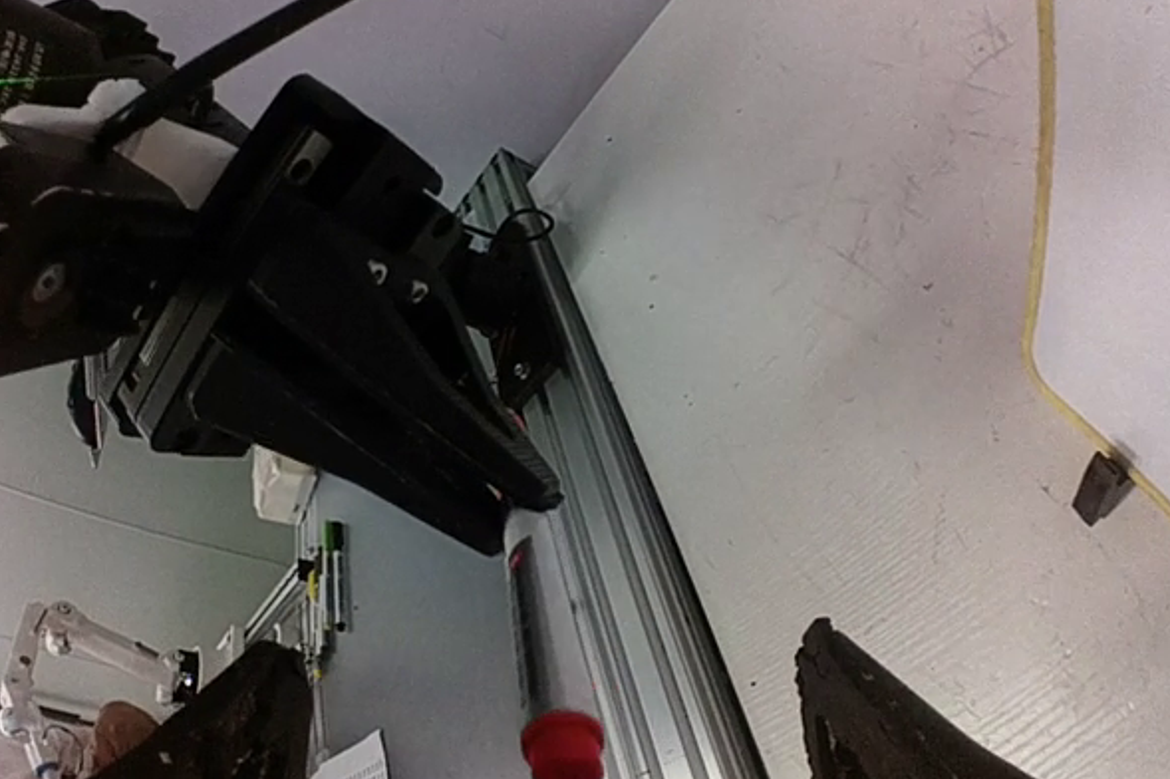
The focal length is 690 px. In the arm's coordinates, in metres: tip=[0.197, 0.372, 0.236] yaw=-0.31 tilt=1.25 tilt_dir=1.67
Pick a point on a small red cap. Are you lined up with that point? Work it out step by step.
Small red cap: pixel (563, 744)
Going straight down, the gripper lands at: (993, 665)
Offset right in the picture ≈ 0.004 m
Offset up in the picture ≈ -0.009 m
Picture right, in the arm's axes = (cos(yaw), sin(yaw)) = (cos(-0.31), sin(-0.31)) = (0.952, -0.305)
Picture up, in the arm's axes = (-sin(yaw), cos(yaw)) = (0.305, 0.952)
Move = offset right · picture right + offset up · picture up = 0.004 · (0.952, -0.305) + (-0.009) · (0.305, 0.952) = (0.001, -0.010) m
Target = tip + move = (0.197, 0.372) + (0.001, -0.010) = (0.198, 0.362) m
Distance to move = √(0.001² + (-0.010)²) = 0.010 m
Lined up (within 0.02 m)? 0.010 < 0.02, so yes
